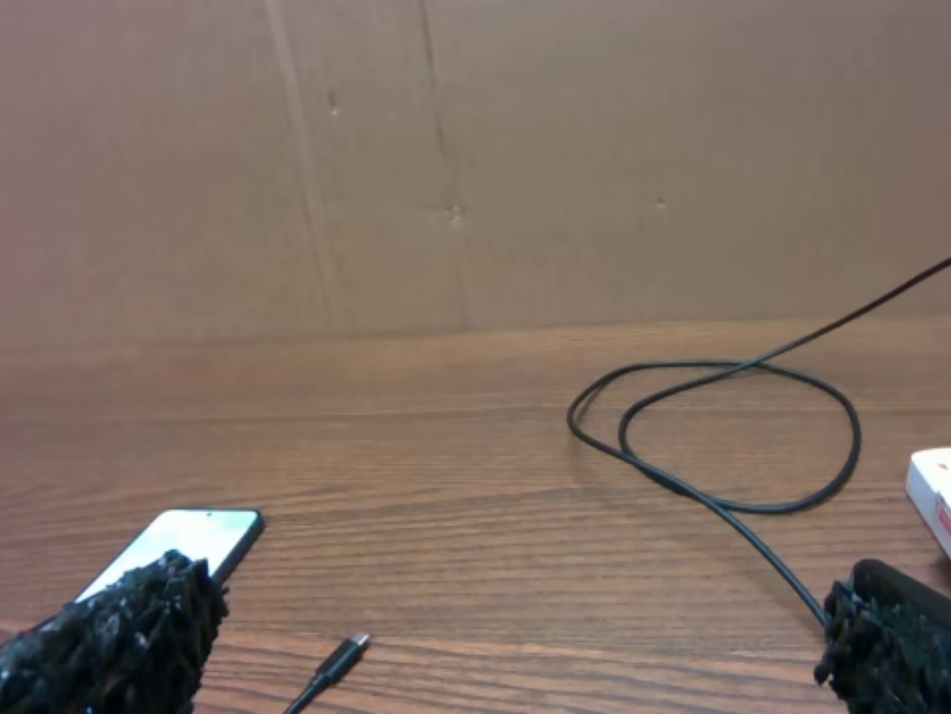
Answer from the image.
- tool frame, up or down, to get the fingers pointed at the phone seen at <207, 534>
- You'd move down.
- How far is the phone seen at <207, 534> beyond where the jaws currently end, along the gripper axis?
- Looks like 9.3 in.
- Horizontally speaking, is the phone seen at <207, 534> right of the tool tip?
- no
